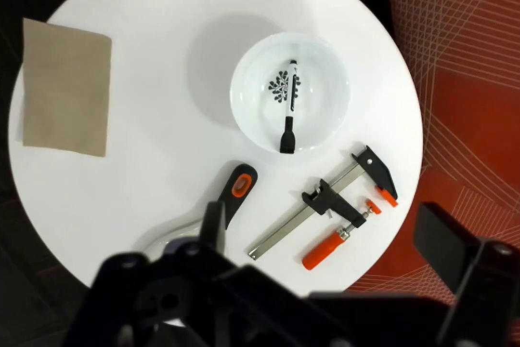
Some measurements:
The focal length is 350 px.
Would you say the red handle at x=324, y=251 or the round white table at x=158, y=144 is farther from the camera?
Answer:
red handle
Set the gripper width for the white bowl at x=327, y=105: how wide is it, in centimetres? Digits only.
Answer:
14.9
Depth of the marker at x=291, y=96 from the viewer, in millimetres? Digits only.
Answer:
477
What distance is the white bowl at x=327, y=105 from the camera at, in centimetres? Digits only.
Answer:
48.2
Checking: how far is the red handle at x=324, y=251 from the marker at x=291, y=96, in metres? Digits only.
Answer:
0.262
